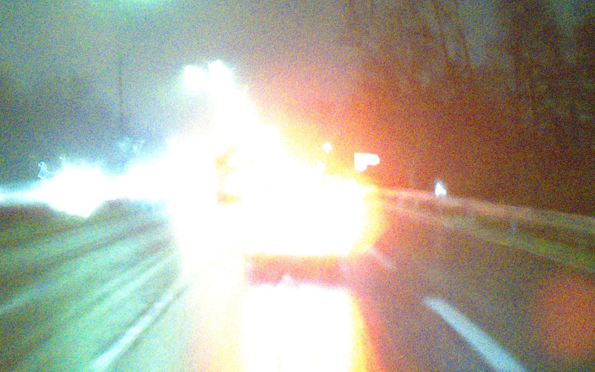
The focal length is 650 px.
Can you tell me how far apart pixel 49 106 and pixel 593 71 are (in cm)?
4088

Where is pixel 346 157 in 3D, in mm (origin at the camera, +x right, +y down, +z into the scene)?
(4188, -2320, 54680)

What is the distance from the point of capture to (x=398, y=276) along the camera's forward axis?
1012 centimetres

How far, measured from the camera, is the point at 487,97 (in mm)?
33895

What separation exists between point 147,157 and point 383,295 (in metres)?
20.7

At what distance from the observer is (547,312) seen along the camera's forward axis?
7.44m

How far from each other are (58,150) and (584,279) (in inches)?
2026

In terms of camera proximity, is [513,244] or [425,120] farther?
[425,120]

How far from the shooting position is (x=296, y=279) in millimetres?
9579

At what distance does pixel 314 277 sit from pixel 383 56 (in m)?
27.1

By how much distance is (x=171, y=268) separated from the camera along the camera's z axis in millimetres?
10560

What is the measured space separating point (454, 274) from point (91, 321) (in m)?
5.74

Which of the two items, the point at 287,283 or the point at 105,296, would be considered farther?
the point at 287,283

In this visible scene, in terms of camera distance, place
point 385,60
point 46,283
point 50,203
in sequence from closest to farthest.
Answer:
point 46,283 → point 50,203 → point 385,60

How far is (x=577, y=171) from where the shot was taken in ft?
72.0

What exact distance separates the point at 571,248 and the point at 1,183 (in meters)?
33.4

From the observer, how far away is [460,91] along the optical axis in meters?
36.8

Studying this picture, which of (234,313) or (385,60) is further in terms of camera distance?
(385,60)

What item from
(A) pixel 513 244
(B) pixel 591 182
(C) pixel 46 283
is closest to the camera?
(C) pixel 46 283

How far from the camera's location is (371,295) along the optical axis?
8.26m

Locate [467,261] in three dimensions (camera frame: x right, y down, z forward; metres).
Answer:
(3.18, 1.35, 12.10)

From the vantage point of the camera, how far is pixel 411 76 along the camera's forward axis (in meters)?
31.5

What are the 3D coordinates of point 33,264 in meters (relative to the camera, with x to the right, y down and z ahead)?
(-4.34, 1.24, 10.67)
